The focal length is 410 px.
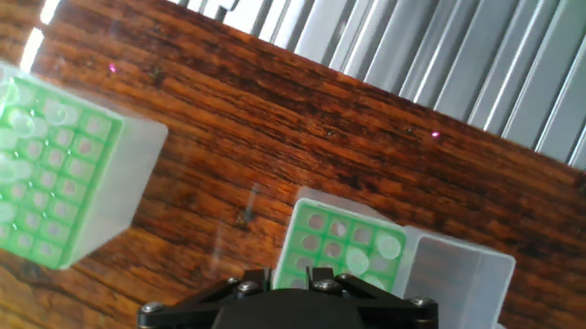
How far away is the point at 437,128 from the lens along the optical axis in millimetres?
439

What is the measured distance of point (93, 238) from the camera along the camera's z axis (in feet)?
1.15

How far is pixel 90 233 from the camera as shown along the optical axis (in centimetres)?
33.7

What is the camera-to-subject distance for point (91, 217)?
0.33 m

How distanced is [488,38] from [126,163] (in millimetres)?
381

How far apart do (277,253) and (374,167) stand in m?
0.14

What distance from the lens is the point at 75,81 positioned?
0.44 m

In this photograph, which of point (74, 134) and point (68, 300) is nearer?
point (74, 134)

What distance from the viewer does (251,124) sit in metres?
0.44

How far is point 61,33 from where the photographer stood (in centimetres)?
43.3

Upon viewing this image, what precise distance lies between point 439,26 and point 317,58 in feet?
0.44

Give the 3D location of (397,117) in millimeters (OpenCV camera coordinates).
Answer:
(108, -46, 439)

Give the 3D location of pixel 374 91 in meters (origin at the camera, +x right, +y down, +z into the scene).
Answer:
(0.084, -0.073, 0.438)

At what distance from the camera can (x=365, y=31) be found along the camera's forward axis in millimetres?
437

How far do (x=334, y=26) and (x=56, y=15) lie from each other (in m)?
0.29

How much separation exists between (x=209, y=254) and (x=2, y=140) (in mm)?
221

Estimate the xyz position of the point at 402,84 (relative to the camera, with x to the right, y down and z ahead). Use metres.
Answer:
(0.113, -0.081, 0.440)

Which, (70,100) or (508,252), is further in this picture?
(508,252)

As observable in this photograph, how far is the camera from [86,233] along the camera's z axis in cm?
33.0

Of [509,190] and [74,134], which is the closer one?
[74,134]

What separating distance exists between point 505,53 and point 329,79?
18.9 centimetres
